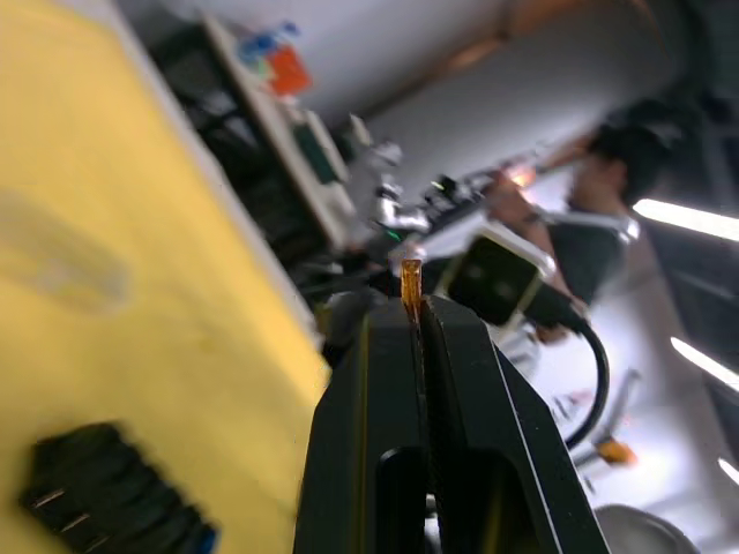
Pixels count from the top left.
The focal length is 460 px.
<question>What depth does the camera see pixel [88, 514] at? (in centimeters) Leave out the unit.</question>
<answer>19.1</answer>
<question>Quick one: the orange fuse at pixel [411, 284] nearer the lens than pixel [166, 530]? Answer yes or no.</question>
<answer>Yes.</answer>
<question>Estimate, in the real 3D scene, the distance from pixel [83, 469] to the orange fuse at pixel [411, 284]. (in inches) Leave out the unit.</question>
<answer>7.2</answer>
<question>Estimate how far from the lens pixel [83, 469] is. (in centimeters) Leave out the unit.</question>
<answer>19.7</answer>
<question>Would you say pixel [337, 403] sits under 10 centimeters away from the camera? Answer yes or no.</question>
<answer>Yes.</answer>
